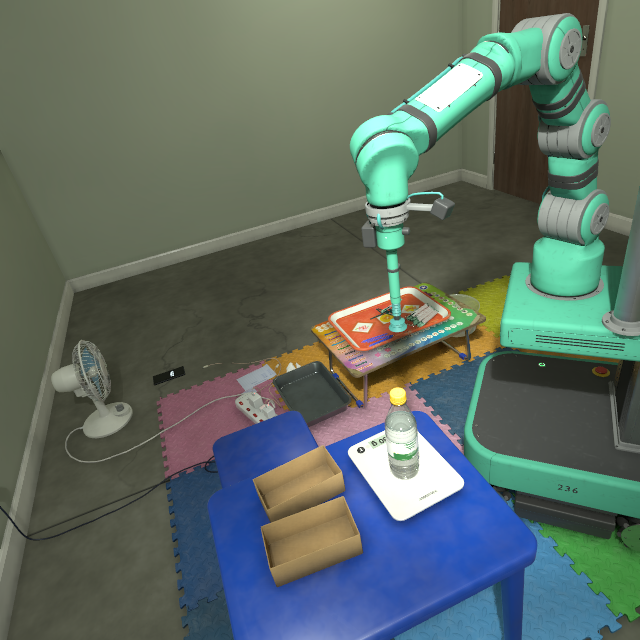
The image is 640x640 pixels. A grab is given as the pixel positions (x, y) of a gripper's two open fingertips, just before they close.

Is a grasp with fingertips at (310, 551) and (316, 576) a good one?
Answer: Yes

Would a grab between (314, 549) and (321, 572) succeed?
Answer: Yes

